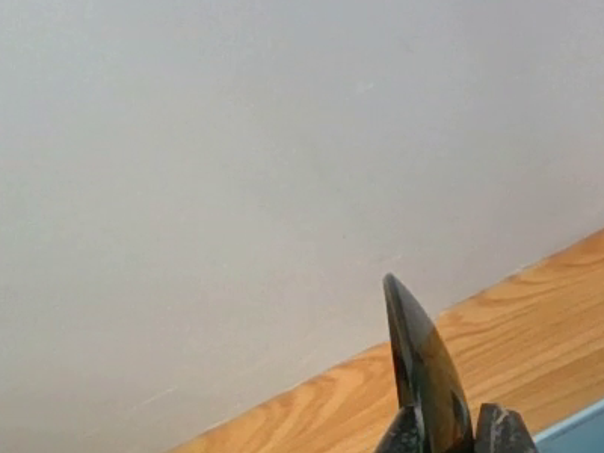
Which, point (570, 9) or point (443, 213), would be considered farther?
point (443, 213)

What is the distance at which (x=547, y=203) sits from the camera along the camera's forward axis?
0.38m

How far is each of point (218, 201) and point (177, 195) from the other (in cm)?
1.4

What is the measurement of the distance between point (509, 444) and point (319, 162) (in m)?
0.21

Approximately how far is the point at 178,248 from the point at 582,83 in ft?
0.49

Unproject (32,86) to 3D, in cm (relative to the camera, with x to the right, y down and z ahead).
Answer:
(-6.9, -3.6, 27.3)

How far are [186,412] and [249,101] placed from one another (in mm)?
209

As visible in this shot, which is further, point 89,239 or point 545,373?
point 545,373

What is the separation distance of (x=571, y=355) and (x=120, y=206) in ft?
0.62

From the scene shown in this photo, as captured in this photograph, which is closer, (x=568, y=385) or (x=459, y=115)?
(x=459, y=115)

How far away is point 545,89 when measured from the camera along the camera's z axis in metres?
0.32

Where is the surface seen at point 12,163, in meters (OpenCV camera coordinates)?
(-0.081, -0.017, 0.297)

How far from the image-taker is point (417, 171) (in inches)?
13.43

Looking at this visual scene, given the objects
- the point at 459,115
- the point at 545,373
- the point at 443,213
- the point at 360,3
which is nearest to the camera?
the point at 360,3

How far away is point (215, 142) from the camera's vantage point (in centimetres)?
30.8

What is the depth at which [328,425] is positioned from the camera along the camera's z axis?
0.44 metres

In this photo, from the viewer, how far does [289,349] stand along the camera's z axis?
431 millimetres

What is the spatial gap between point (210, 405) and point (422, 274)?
0.13 meters

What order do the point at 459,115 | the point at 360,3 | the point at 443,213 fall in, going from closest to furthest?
1. the point at 360,3
2. the point at 459,115
3. the point at 443,213

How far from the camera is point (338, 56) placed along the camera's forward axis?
28.6cm

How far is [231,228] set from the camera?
0.35 metres

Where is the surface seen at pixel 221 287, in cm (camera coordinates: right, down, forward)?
(-2.9, 2.4, 37.7)

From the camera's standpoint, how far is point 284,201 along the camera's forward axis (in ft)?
1.11
